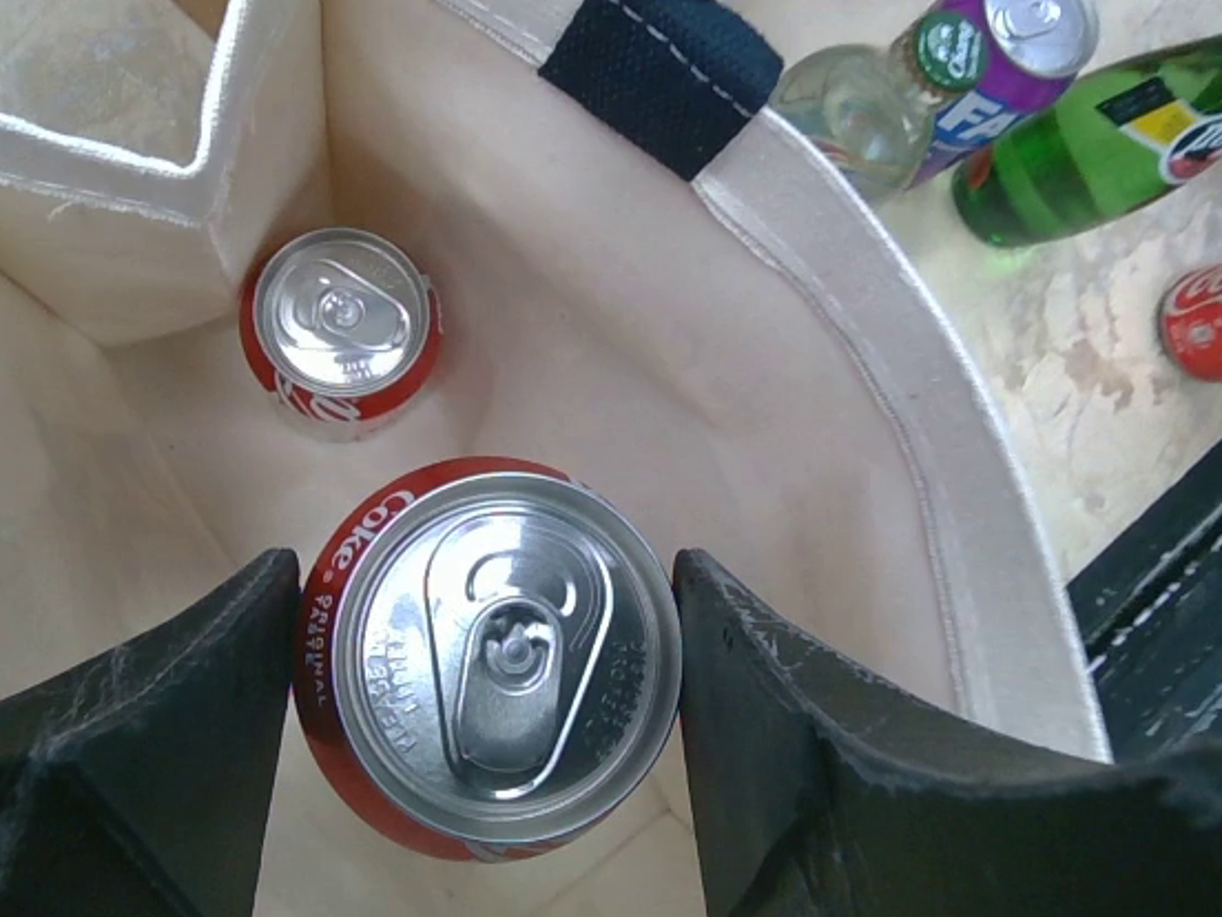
Question: i need the depth for the purple can at 1032,7
I need it in cm. No need to be exact. Say it as you would aloud.
Answer: thirty-four centimetres

Question: Which is closer to where the photo was taken from, the red printed metal drink can at 1200,306 or the navy strap at 654,54?
Answer: the navy strap

Question: I want the one farther from the camera, the cola can at 488,639 or the cream canvas bag.
Answer: the cream canvas bag

Question: Tell me the width of the cola can at 488,639 in the real world. I need it in cm. No need to be exact. Say it as you would aloud.
Answer: six centimetres

